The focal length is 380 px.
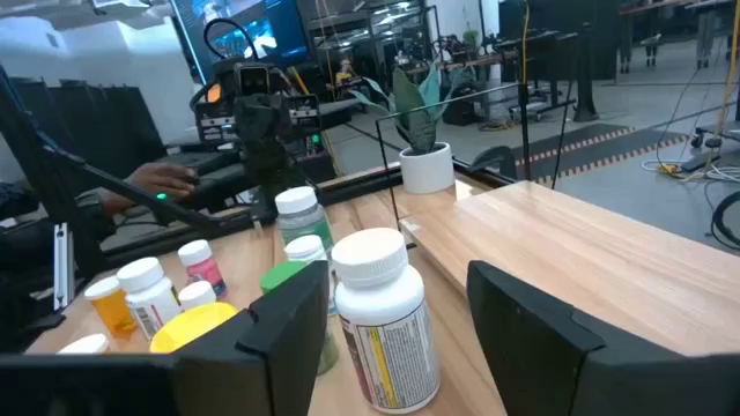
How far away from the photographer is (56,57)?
3.85 metres

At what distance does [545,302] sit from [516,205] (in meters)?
0.42

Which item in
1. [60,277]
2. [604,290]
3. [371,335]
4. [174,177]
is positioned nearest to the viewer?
[371,335]

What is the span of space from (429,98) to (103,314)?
0.59 meters

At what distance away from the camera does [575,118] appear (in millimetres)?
3775

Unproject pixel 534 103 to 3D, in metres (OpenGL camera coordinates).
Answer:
(1.863, 1.182, -4.134)

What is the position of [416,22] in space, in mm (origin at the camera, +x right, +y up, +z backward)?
(619, 2354, -4672)

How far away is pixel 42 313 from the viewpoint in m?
0.59

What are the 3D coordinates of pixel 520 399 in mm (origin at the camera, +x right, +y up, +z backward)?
(32, -39, -77)

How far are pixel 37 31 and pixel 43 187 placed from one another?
4598mm

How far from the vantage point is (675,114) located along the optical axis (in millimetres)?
3282

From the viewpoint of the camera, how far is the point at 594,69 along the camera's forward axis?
13.100 feet

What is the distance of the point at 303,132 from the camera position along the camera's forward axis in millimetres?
581

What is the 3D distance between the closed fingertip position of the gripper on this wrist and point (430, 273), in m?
0.34

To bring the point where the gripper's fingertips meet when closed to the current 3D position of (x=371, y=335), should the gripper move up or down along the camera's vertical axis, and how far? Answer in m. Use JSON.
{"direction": "down", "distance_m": 0.065}

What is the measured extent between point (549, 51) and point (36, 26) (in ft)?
17.19

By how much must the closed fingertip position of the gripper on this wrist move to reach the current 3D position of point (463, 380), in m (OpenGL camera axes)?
(0.065, -0.116, -0.183)

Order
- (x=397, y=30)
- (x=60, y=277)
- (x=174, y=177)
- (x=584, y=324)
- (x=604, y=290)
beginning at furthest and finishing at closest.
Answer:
(x=397, y=30)
(x=174, y=177)
(x=60, y=277)
(x=604, y=290)
(x=584, y=324)

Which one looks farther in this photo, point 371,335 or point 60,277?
point 60,277

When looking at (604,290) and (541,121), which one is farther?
(541,121)

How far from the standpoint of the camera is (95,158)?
3.81 metres

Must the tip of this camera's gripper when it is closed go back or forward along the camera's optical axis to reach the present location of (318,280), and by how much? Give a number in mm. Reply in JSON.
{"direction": "back", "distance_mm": 20}

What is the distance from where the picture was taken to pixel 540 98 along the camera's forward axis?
4.08 m

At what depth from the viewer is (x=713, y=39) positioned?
393.5 centimetres

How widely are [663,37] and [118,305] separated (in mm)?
5820

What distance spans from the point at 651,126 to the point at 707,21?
169.3cm

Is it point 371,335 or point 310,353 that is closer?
point 310,353
